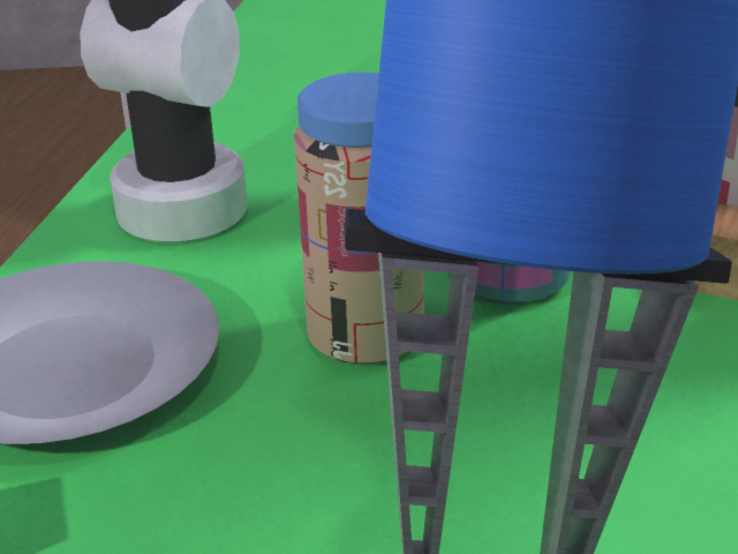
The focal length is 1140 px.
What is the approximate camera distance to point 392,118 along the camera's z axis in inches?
10.20

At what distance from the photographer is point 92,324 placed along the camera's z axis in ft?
2.016

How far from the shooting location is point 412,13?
0.250m

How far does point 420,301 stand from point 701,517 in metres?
0.173

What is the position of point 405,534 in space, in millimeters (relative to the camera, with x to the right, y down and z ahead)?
(9, 66, 291)

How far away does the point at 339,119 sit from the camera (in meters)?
0.510

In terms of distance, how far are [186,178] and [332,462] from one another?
0.782 ft

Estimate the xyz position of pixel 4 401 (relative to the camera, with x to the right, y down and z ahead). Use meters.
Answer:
(-0.178, 0.061, 0.560)

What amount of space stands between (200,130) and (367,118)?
197mm

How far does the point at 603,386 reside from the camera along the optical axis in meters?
0.564

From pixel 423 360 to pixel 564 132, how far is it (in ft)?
1.175

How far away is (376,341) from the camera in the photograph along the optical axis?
22.41 inches

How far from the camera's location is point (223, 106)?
868 millimetres

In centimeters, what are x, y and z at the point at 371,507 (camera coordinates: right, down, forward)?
(0.1, 10.0, 49.6)

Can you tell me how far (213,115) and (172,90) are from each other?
212 millimetres

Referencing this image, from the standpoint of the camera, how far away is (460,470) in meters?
0.515

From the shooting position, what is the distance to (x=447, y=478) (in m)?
0.286
